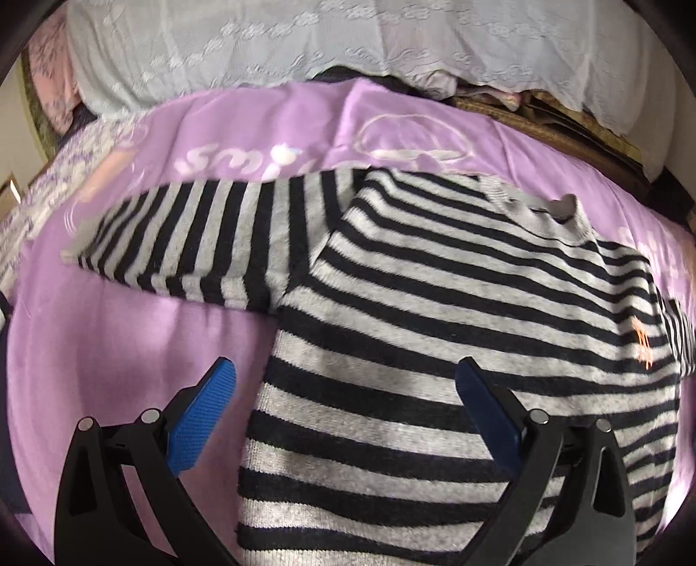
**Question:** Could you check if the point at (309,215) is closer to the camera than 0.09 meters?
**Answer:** no

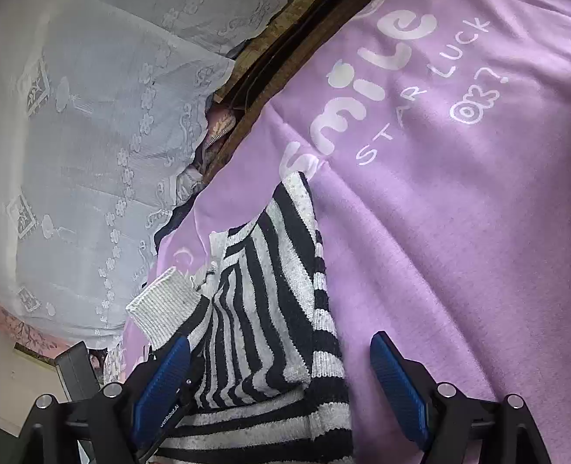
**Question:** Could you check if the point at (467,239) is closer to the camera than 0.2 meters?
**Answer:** yes

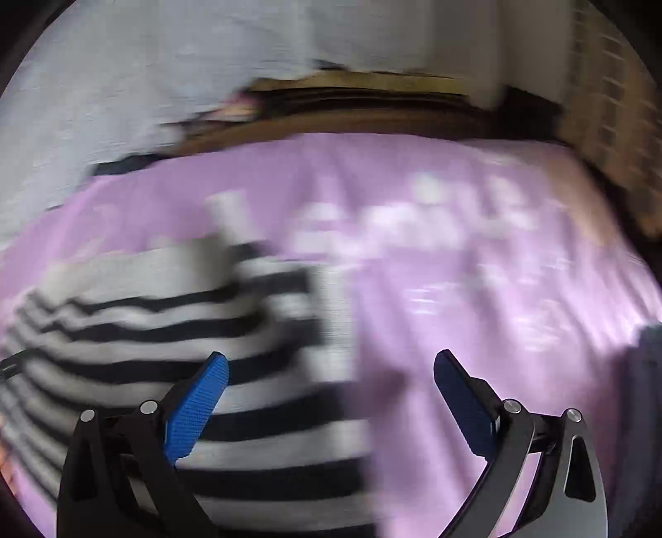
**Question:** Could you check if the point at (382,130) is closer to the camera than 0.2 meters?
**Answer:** no

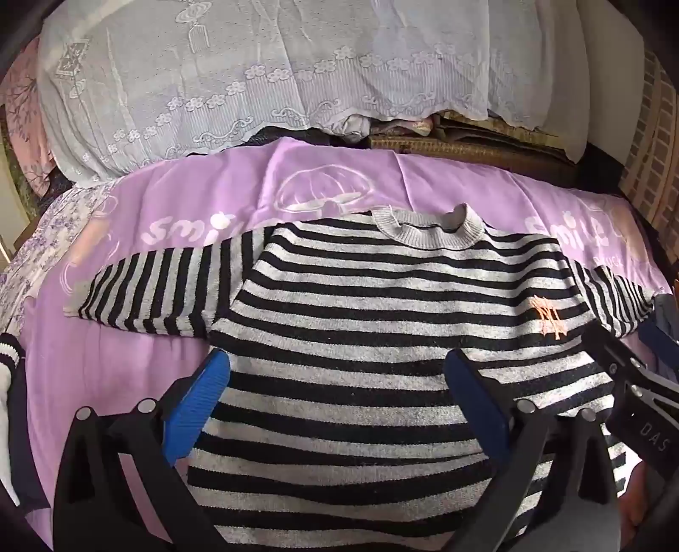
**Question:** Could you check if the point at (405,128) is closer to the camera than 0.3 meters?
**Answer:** no

